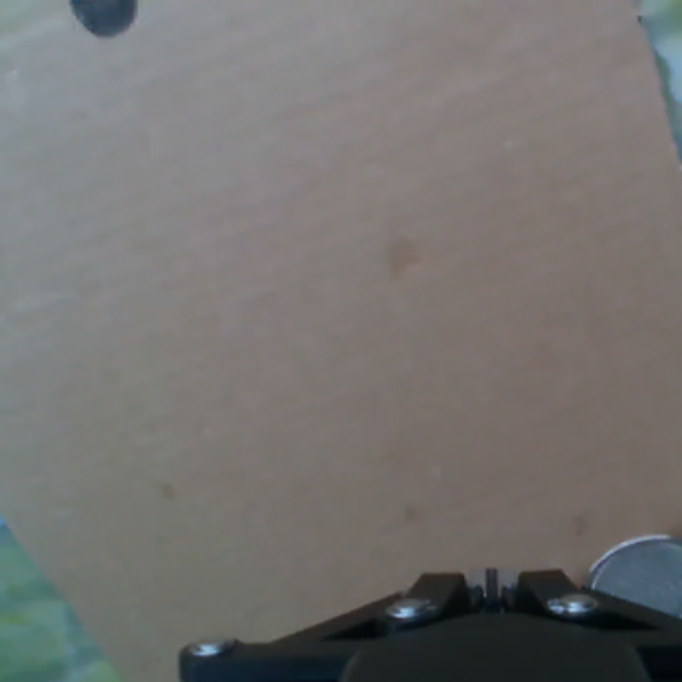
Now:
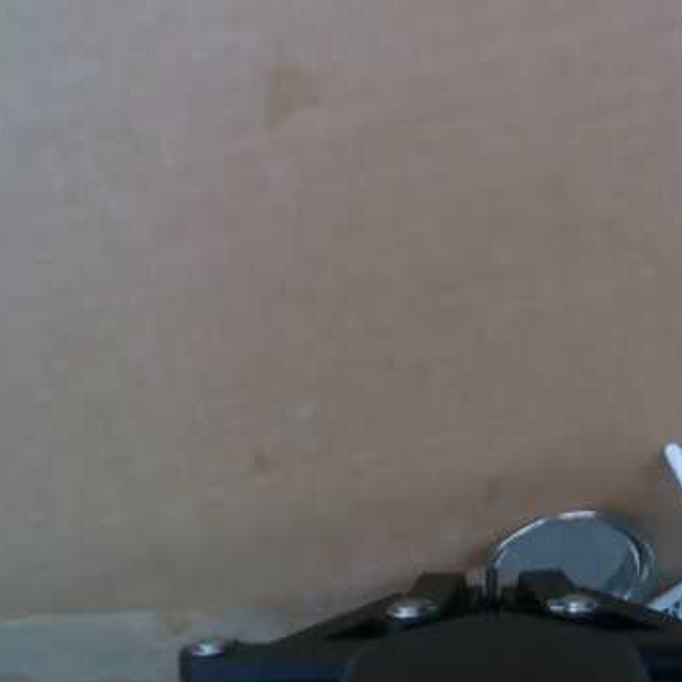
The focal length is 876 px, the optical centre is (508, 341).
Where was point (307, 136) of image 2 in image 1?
[415, 282]
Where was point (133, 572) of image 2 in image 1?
[327, 605]
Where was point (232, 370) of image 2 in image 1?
[382, 445]
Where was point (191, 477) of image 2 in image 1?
[361, 527]
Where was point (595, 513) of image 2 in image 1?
[666, 537]
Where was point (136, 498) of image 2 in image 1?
[326, 546]
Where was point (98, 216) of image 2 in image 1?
[291, 350]
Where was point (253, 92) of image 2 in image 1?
[379, 259]
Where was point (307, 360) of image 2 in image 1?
[431, 433]
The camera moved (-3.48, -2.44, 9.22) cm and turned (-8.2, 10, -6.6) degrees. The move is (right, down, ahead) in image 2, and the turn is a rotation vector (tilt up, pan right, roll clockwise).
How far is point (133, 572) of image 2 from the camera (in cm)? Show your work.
Same point in image 1: (327, 605)
Lens distortion: small
With the camera's turn undone = (327, 605) rotated by (8.2, -10, 6.6) degrees = (145, 452)
Disparity in y = 452 - 572 = -120 px
Pixels from centre = 452 - 341 = 111 px
Depth = (focal length * move down - pixels from centre * move ahead) / disparity = (876 * (-2.44) - 111 * 9.22) / (-120) = (-2137.44 - 1023.42) / (-120) = -3160.86 / (-120) = 26.3 cm
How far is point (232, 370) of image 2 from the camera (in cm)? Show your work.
Same point in image 1: (382, 445)
Lens distortion: small
With the camera's turn undone = (382, 445) rotated by (8.2, -10, 6.6) degrees = (217, 296)
Disparity in y = 296 - 370 = -74 px
Pixels from centre = 296 - 341 = -45 px
Depth = (focal length * move down - pixels from centre * move ahead) / disparity = (876 * (-2.44) - (-45) * 9.22) / (-74) = (-2137.44 - (-414.9)) / (-74) = -1722.54 / (-74) = 23.3 cm
